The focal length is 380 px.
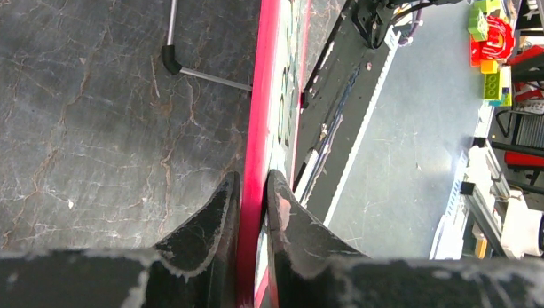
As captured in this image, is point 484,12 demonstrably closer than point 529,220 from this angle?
Yes

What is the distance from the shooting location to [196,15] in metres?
0.339

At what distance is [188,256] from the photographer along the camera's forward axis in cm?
7.4

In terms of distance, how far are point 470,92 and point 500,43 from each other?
13.2 centimetres

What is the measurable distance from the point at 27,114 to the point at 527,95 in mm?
4667

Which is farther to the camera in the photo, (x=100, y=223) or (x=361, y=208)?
(x=361, y=208)

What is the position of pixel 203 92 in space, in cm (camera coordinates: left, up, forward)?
(6.3, 5.7, 35.0)

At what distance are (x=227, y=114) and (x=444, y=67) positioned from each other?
0.529 meters

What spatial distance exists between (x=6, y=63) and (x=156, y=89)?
0.109 metres

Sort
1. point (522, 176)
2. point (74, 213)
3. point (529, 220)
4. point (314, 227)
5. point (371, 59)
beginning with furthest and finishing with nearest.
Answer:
point (522, 176)
point (529, 220)
point (371, 59)
point (74, 213)
point (314, 227)

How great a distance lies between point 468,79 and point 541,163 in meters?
3.958

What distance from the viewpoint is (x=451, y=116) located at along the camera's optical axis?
764mm

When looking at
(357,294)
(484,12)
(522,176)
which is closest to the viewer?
(357,294)

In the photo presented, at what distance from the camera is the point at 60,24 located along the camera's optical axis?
26.1cm

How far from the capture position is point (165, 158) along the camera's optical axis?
1.076 feet

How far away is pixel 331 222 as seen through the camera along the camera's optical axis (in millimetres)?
503

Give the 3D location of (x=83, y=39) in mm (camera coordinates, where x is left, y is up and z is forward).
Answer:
(139, 84, 272)

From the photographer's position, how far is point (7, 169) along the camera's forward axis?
0.808 feet

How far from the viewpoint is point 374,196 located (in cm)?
57.5

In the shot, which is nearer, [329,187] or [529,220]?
[329,187]

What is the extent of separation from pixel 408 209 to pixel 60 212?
21.33 inches

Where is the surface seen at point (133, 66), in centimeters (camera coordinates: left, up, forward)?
(11.2, 7.1, 30.1)

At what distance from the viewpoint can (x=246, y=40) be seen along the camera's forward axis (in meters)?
0.382
